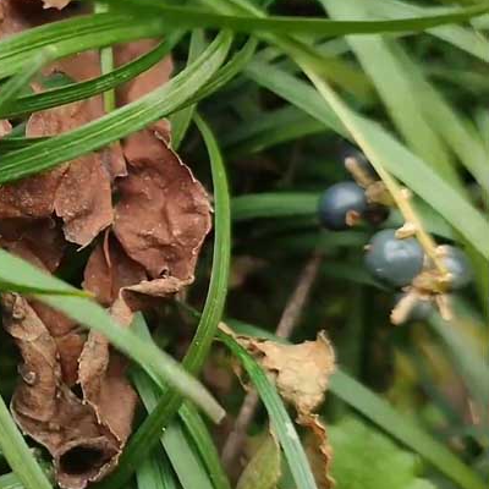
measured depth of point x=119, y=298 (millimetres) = 230
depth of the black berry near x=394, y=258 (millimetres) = 238
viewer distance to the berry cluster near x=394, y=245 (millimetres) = 239
